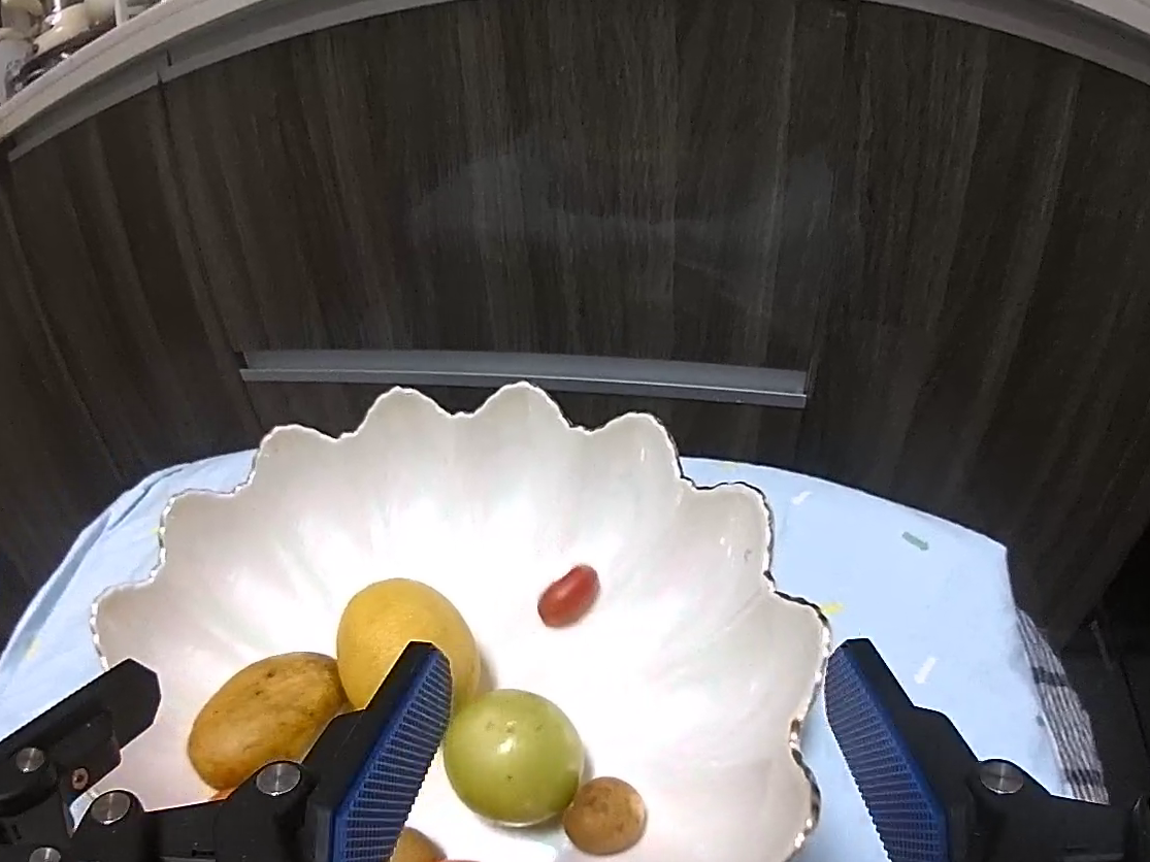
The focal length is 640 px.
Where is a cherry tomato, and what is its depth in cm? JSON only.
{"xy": [569, 595], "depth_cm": 27.1}
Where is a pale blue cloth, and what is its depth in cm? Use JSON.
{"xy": [918, 595], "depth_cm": 27.5}
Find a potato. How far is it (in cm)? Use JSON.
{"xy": [268, 719], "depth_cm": 19.5}
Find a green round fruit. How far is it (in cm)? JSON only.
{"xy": [513, 755], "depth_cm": 18.6}
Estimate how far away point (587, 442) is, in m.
0.285
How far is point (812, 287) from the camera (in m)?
0.472
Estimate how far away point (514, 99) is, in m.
0.401
